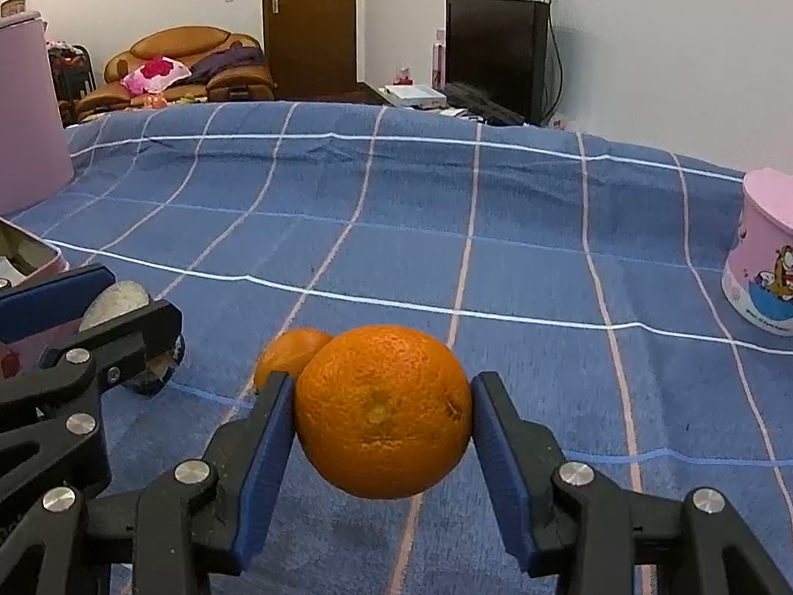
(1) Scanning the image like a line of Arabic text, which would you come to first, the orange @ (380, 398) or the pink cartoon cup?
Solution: the pink cartoon cup
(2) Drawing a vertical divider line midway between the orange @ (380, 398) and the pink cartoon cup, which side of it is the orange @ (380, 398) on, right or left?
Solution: left
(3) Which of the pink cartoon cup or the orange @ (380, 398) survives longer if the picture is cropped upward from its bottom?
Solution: the pink cartoon cup
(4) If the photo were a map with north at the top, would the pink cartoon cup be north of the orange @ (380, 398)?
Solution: yes
